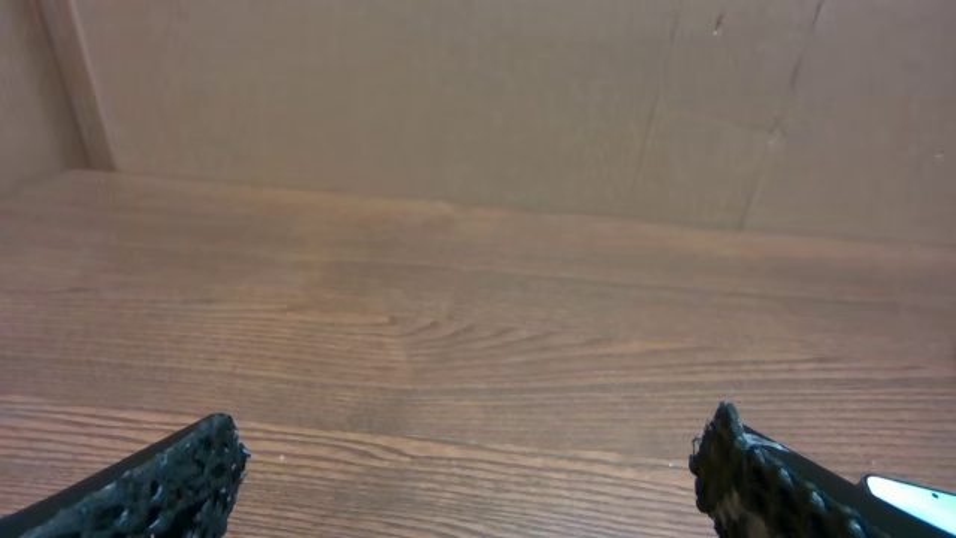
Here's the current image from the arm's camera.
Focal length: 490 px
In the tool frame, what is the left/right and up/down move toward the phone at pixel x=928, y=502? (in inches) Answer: 10 inches to the right, 7 inches down
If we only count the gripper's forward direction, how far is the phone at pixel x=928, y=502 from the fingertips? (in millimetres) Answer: approximately 119 millimetres
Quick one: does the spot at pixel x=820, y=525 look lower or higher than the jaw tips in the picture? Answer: lower
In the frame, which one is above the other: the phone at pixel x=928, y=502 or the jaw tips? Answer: the jaw tips
